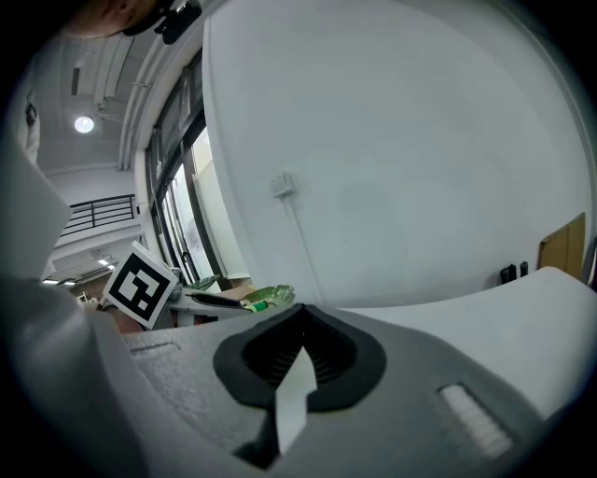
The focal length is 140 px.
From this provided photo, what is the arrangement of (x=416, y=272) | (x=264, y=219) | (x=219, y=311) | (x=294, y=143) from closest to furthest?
(x=219, y=311) < (x=416, y=272) < (x=294, y=143) < (x=264, y=219)

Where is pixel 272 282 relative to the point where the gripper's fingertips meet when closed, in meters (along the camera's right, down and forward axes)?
(-0.136, 0.183, 0.590)

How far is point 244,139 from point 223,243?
1.080 meters

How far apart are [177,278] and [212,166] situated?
148.8 cm

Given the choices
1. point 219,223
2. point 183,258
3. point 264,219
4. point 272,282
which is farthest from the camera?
point 183,258

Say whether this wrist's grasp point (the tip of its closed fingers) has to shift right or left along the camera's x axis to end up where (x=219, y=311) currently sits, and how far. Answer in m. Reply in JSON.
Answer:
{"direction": "left", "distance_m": 0.103}

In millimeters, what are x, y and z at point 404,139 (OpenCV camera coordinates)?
(333, -312, 339)

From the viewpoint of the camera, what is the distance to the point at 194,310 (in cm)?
14.4

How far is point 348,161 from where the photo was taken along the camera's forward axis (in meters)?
0.435

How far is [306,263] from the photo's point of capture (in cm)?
59.1

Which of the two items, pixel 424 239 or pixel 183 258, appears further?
pixel 183 258

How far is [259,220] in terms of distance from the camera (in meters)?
0.645

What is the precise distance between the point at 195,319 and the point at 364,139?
611 millimetres

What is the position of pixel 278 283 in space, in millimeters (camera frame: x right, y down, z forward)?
(-112, 236, 683)

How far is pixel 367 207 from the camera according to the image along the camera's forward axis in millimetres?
443

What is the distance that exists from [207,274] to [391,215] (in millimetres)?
2026

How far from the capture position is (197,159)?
134.8 cm

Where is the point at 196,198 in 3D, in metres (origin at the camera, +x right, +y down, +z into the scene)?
(-1.202, -0.439, 1.381)

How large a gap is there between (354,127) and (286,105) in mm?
307

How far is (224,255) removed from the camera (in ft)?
4.602

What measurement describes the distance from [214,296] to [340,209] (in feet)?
1.462

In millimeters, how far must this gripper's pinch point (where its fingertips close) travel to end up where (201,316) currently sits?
141

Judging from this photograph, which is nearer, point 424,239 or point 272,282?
point 424,239

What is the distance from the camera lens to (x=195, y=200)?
1374 millimetres

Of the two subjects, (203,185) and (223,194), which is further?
(203,185)

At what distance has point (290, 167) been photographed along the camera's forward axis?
20.74 inches

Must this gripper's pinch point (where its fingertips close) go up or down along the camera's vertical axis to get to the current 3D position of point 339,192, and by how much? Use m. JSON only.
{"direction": "up", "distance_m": 0.206}
